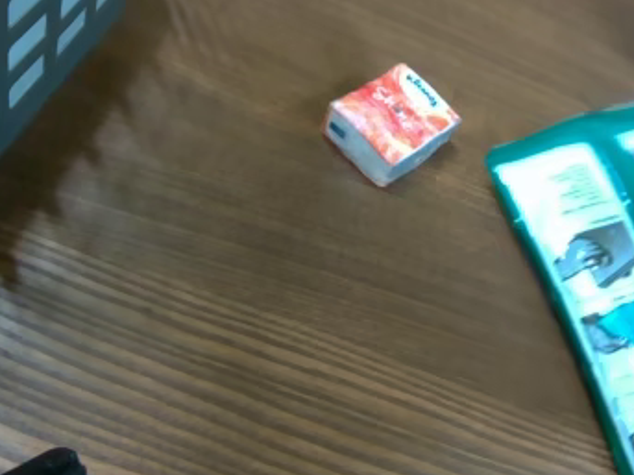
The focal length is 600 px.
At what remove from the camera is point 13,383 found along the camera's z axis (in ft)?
0.831

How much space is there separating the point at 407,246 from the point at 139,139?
6.20 inches

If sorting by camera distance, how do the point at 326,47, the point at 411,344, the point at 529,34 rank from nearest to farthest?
the point at 411,344
the point at 326,47
the point at 529,34

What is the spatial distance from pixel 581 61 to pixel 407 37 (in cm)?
17.1

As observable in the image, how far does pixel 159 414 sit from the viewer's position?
26.2 cm

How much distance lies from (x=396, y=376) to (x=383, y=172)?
118mm

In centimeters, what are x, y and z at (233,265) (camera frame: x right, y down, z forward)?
(-4.1, 1.4, 30.9)

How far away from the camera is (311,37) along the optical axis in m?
0.415

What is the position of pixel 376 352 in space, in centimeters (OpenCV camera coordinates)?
(3.1, 5.9, 30.5)

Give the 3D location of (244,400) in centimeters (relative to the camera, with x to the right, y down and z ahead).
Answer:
(-3.2, 7.4, 27.4)

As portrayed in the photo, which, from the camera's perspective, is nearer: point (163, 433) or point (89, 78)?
point (163, 433)

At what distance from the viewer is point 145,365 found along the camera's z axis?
27.1cm

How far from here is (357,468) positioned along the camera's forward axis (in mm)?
271

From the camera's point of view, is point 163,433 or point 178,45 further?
point 178,45

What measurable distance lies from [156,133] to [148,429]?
15.9cm

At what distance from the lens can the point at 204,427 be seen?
0.264m

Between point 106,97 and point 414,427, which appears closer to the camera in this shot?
point 414,427

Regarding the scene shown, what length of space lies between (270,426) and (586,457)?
17.4 centimetres

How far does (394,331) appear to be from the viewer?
1.031ft

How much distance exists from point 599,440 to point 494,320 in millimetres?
88

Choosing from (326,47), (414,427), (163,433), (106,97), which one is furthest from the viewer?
(326,47)

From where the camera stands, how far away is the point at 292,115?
1.227 ft

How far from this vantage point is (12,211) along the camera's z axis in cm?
29.2
